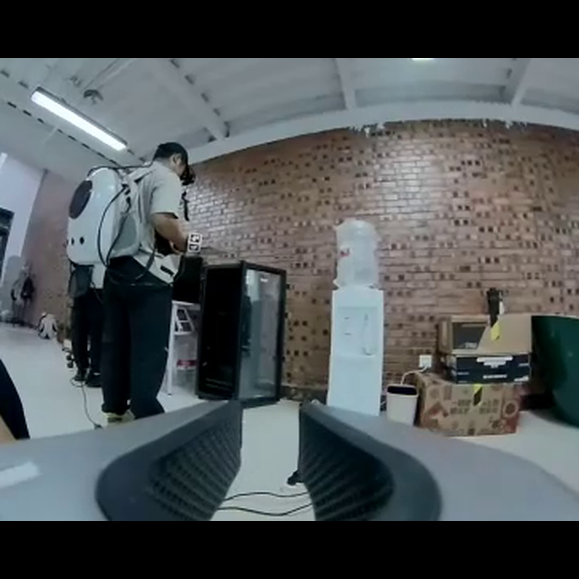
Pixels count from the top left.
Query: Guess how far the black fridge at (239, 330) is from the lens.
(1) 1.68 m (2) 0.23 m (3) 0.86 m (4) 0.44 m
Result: 1
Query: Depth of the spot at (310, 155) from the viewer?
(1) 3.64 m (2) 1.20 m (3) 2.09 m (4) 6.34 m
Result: 3
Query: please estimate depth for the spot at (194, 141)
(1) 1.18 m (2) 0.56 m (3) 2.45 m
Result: 3
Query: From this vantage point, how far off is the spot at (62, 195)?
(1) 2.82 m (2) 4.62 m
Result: 1
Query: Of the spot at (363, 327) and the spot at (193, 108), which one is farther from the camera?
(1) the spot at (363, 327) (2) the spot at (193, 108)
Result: 2
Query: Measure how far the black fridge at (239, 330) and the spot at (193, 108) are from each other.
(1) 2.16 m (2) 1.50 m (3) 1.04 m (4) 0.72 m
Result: 1
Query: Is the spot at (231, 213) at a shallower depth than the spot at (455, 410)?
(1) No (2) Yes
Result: 1
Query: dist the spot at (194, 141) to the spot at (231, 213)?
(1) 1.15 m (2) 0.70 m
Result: 1
